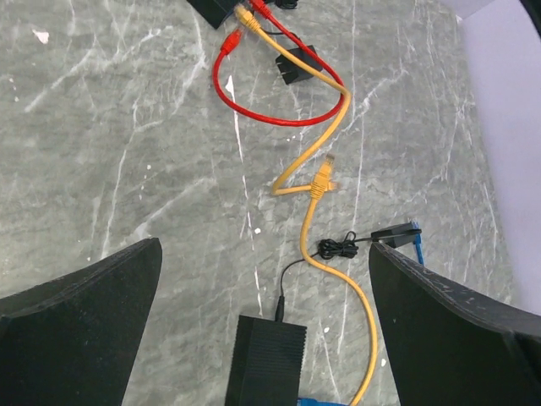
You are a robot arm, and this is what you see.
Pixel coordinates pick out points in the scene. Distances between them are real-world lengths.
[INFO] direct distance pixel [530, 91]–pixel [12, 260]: 89.6 cm
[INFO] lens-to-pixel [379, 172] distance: 53.1 cm
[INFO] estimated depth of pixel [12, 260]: 26.7 cm
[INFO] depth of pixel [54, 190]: 29.1 cm
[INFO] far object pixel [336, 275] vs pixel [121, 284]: pixel [336, 275]
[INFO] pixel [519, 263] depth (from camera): 74.9 cm
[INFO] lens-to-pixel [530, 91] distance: 72.7 cm
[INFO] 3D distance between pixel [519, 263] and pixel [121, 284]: 86.1 cm
